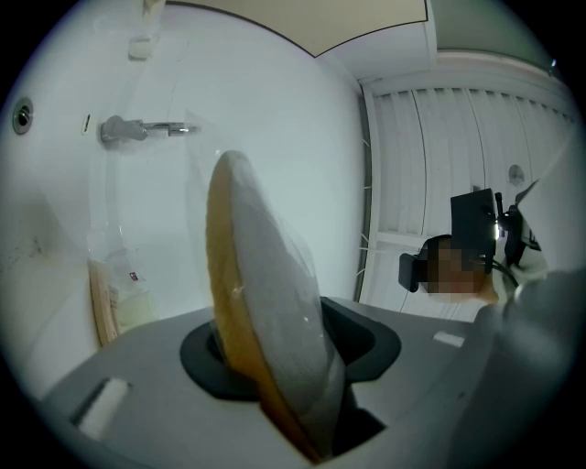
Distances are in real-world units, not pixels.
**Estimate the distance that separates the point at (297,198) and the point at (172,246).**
Roughly 55.3 centimeters.

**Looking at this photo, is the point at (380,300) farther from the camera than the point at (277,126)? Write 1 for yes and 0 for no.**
1

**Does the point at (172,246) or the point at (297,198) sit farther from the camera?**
The point at (297,198).

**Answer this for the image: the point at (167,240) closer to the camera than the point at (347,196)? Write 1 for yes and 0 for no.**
1

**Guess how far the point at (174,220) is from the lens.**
Roughly 32.2 centimeters.

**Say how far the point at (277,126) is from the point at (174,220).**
Roughly 55.5 centimeters.

